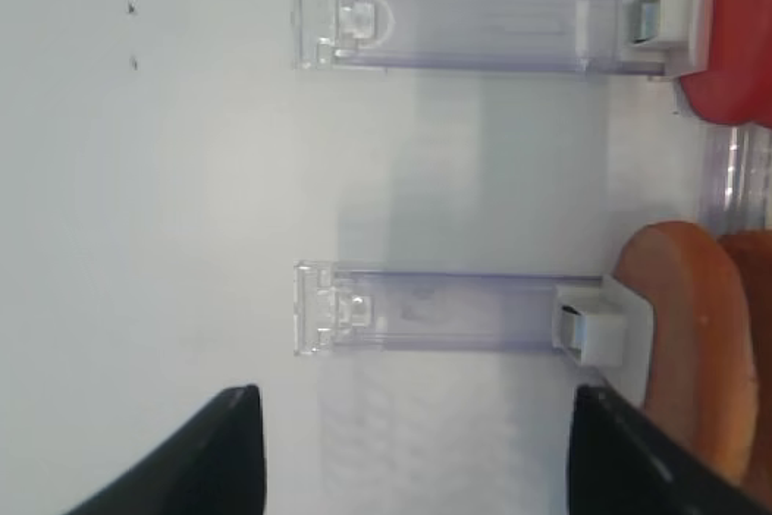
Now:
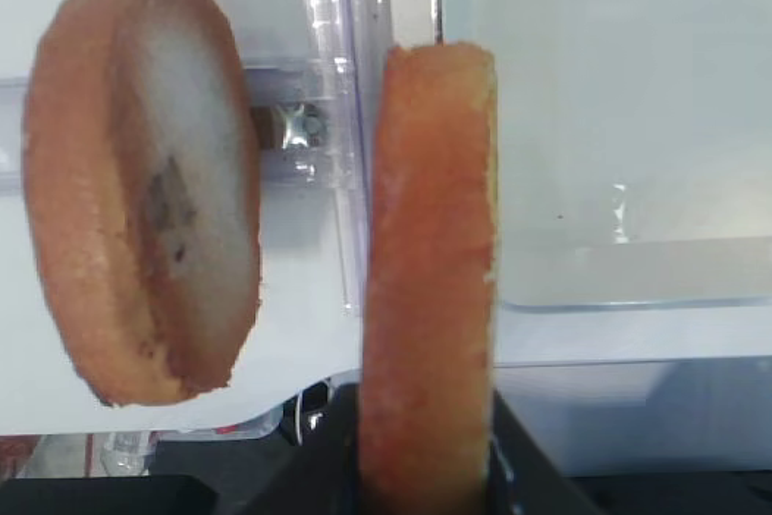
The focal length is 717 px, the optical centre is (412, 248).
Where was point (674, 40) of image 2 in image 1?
out of view
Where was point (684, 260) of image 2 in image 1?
out of view
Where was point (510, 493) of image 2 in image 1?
on the gripper
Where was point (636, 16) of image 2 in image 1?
out of view
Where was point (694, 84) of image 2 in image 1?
out of view
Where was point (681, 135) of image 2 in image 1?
out of view
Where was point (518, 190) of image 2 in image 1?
out of view
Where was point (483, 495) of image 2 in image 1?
on the gripper
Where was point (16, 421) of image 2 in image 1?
out of view
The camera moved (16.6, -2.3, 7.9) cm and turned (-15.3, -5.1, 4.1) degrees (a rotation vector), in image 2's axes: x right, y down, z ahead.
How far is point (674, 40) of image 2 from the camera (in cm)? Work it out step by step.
Same point in image 1: out of view, so can't triangulate
Depth ≈ 19.9 cm
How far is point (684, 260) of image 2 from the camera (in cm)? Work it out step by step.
Same point in image 1: out of view, so can't triangulate
Depth ≈ 22.1 cm
